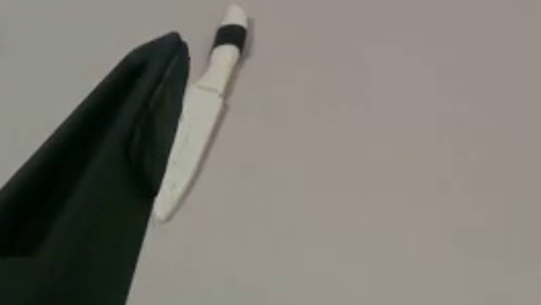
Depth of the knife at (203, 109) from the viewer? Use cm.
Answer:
approximately 42.4 cm
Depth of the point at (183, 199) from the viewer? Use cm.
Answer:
approximately 38.9 cm
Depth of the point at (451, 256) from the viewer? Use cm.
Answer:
approximately 34.0 cm
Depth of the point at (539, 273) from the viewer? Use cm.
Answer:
approximately 32.6 cm
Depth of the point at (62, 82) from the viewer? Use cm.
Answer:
approximately 46.5 cm
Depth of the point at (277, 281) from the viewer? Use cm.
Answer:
approximately 35.0 cm
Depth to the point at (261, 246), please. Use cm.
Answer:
approximately 36.3 cm
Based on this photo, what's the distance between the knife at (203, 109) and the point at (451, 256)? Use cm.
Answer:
approximately 17.6 cm
